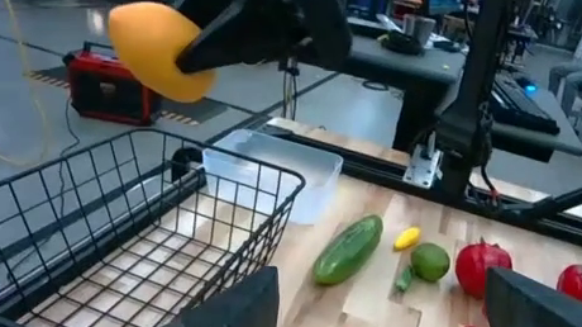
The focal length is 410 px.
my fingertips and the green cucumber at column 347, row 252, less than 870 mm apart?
Yes.
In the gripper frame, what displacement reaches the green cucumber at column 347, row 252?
Left by 10 mm, down by 164 mm and forward by 359 mm.
